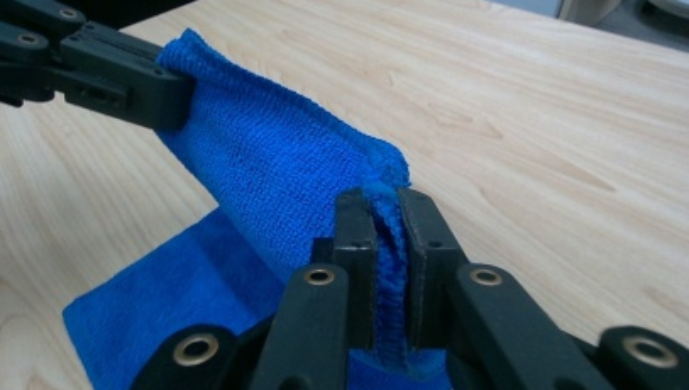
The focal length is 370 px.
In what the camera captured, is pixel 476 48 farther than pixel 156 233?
Yes

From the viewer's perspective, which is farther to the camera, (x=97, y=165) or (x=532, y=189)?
(x=97, y=165)

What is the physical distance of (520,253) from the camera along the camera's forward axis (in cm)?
18.9

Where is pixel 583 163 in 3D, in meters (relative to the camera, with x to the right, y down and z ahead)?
(0.149, -0.020, 0.227)

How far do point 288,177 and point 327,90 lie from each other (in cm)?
21.4

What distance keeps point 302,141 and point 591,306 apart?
0.155m

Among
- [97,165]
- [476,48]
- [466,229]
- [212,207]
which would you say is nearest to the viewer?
[466,229]

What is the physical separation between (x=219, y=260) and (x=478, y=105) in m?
0.209

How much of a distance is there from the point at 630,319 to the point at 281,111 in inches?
6.91

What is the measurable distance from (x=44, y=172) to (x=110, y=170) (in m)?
0.052

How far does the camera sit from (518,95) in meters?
0.277

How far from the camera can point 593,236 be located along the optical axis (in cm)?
19.2

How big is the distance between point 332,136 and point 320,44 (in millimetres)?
279

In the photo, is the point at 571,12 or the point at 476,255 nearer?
the point at 476,255

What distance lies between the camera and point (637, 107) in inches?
10.10

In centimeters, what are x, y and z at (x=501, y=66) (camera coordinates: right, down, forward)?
(13.2, -10.7, 30.5)

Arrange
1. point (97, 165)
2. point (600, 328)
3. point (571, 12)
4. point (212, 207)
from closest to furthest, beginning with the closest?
point (600, 328) < point (212, 207) < point (97, 165) < point (571, 12)

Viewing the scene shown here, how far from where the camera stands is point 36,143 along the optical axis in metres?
0.291

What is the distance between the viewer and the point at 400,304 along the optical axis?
0.271 feet

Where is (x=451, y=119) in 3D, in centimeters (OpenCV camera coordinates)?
(7.7, -5.5, 26.5)

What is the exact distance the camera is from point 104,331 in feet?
0.577

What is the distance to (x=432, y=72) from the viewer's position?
0.309 m

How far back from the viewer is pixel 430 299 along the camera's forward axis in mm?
76
